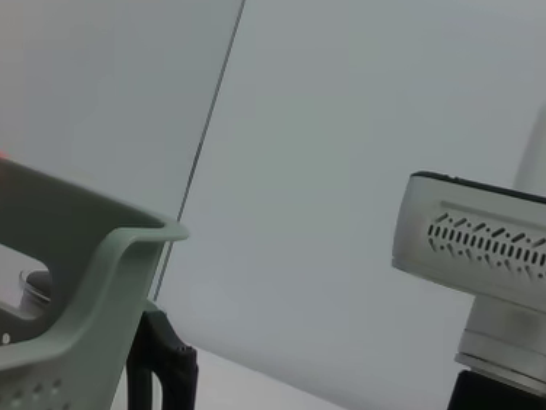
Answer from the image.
Along the optical axis, the spot at pixel (289, 313) is offset behind the spot at pixel (143, 352) by 17.0 in.
Judging by eye, the spot at pixel (195, 268) is 37.2 in from the camera.
In this image, the depth of the spot at pixel (240, 19) is roughly 35.8 in.
The spot at pixel (37, 231) is at a depth of 15.1 in.
Between the spot at pixel (449, 374) and the spot at pixel (71, 163), the one closer to the camera is the spot at pixel (71, 163).
Straight-line distance, the spot at pixel (71, 163) to the spot at pixel (195, 268): 10.5 in.
The real-world distance between the spot at pixel (37, 231) and the spot at pixel (449, 374) is approximately 23.1 in.
